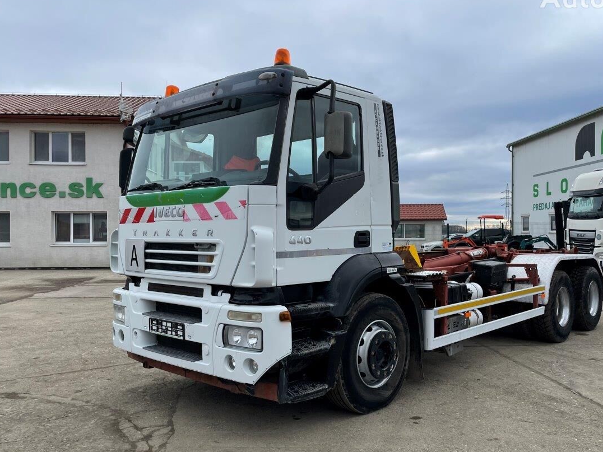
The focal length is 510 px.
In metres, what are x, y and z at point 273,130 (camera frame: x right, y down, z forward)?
(-0.20, -0.69, 3.75)

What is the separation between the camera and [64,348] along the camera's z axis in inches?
270

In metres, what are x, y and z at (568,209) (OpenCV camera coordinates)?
(8.90, -0.54, 16.77)

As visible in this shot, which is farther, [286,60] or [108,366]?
[108,366]

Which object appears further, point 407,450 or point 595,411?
point 595,411

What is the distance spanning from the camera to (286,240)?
146 inches

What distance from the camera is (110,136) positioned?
64.2ft

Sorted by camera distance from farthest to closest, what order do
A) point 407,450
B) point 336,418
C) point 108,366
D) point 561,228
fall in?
point 561,228 → point 108,366 → point 336,418 → point 407,450

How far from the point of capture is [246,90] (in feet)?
12.7

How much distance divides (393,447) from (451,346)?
1.90 m

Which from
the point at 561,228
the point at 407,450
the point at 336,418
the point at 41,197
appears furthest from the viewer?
the point at 41,197

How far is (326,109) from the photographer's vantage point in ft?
13.5

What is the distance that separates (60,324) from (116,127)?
492 inches

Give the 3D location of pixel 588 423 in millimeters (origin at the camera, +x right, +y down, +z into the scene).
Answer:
(2252, 1550, 3923)

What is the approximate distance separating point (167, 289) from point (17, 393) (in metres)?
2.11

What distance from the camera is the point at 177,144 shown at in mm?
4374

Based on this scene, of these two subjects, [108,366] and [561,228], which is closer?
[108,366]

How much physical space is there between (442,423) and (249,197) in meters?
2.34

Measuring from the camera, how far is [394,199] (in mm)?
4724

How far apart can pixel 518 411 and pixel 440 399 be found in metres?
0.69

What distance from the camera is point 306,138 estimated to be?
3.90 meters

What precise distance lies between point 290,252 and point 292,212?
294 millimetres

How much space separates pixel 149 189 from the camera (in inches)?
173
